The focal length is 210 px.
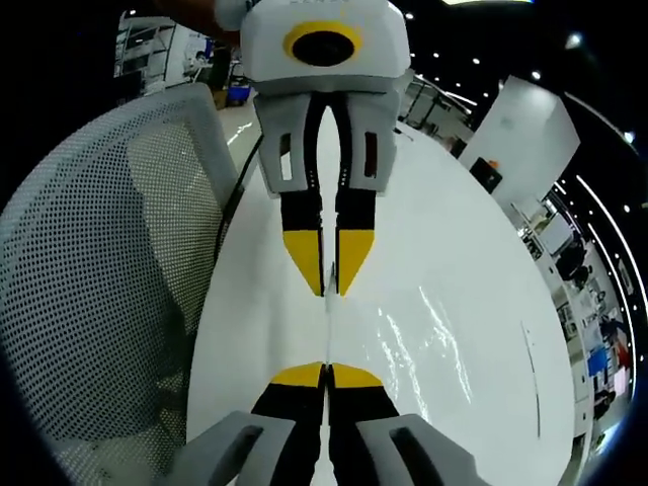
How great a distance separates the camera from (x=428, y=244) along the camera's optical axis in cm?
34.1

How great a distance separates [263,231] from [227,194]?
102mm

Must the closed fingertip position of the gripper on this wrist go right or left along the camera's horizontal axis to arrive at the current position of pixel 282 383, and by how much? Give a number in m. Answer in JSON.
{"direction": "left", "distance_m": 0.029}

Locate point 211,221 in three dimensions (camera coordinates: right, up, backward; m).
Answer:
(-0.150, 0.047, -0.253)

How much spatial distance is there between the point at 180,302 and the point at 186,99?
21.9 centimetres

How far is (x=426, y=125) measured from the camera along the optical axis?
4.31m

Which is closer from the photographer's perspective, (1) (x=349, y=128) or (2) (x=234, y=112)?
(1) (x=349, y=128)

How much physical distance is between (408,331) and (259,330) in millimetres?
160

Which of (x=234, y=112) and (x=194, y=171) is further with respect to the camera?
(x=234, y=112)

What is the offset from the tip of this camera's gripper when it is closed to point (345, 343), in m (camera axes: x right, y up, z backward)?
(0.009, -0.026, -0.062)

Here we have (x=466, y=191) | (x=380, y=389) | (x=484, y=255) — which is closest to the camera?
(x=380, y=389)

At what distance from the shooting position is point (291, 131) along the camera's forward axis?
108 mm

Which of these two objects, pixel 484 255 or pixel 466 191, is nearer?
pixel 484 255

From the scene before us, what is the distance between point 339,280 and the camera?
140 mm

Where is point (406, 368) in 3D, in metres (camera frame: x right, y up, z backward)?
(0.086, -0.116, -0.190)

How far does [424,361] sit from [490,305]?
23.0 centimetres

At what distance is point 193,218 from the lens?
21.6 centimetres

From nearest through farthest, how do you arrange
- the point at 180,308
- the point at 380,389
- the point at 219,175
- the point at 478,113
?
the point at 380,389 → the point at 180,308 → the point at 219,175 → the point at 478,113

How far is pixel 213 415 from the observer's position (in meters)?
0.11

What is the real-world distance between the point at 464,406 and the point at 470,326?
0.12 m

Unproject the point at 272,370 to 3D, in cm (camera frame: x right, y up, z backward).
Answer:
(-4.2, -9.2, -15.4)

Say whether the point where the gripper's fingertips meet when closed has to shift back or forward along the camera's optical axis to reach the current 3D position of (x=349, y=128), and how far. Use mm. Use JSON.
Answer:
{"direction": "back", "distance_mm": 21}

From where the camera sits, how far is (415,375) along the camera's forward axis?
18.8 centimetres

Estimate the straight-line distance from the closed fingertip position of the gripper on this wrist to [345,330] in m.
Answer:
0.07

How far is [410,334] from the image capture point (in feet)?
0.71

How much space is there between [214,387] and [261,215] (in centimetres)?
19.7

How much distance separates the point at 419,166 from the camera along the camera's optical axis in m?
0.63
